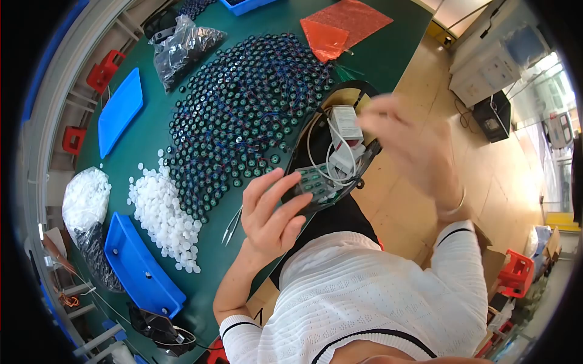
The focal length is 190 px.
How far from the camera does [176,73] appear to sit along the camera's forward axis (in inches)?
15.97

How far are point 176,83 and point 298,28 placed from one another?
0.407 m

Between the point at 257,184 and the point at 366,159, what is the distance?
155mm

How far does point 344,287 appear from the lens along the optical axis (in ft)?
0.823

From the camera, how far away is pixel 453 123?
1112 millimetres

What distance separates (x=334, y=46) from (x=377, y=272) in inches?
21.38

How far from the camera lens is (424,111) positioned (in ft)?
3.643

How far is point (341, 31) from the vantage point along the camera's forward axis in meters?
0.416

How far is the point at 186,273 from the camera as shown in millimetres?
383

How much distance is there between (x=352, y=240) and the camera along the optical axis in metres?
0.466

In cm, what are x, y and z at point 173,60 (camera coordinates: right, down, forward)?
(-39.4, -36.7, 38.0)

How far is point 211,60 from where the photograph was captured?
0.423 meters

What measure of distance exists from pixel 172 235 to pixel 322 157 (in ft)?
1.332

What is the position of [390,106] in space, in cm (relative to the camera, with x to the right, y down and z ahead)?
(7.8, -6.4, 14.3)

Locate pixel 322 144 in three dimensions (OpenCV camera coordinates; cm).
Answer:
(3.9, -6.6, 34.3)

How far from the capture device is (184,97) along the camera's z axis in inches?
16.54
